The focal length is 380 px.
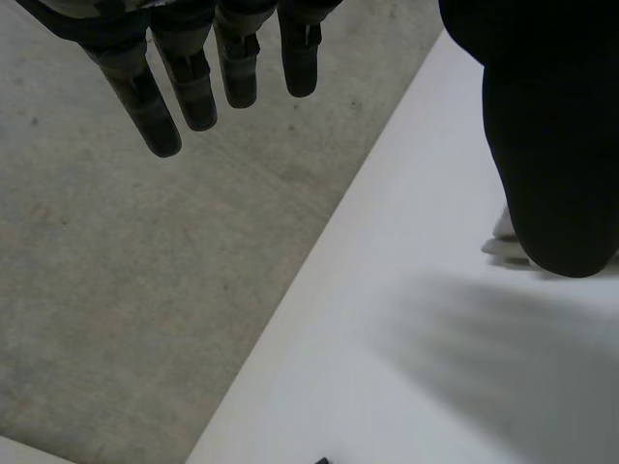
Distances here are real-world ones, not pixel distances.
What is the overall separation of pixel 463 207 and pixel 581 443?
221 millimetres

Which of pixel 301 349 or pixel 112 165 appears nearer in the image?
pixel 301 349

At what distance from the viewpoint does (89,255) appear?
0.609 metres

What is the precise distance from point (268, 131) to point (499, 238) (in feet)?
1.616

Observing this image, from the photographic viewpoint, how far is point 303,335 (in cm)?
51.5

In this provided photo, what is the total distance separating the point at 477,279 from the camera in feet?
0.955

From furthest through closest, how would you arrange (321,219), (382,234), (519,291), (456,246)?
(321,219), (382,234), (456,246), (519,291)

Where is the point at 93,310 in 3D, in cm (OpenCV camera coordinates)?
(-35.4, 12.3, 61.4)

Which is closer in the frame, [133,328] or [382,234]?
[382,234]

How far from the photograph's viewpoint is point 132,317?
24.89 inches

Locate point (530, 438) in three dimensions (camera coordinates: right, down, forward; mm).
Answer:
(114, 106, 196)

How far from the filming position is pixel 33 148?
580 millimetres

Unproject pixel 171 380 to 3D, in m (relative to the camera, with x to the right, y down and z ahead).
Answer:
(-0.241, 0.252, 0.654)

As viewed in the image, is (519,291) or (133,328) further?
(133,328)

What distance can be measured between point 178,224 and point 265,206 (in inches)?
6.06

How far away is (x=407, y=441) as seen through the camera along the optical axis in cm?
26.2

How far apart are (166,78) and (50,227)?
304 millimetres

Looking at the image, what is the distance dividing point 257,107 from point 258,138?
0.181ft

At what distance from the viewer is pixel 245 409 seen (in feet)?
1.816

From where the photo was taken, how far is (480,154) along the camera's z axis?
1.265 feet

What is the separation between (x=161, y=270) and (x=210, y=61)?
368mm

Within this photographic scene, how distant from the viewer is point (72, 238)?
601 mm

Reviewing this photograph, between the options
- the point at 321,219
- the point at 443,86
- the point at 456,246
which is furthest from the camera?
the point at 321,219
